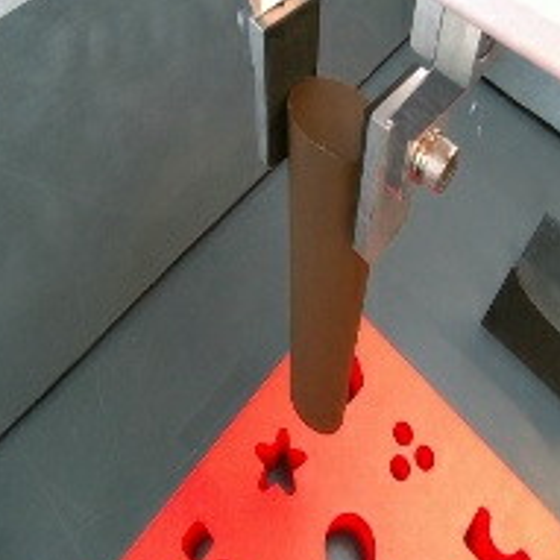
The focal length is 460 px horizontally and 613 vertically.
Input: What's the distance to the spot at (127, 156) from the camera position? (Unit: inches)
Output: 16.7
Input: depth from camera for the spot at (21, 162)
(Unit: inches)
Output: 15.0
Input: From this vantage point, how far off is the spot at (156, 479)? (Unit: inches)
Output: 14.9
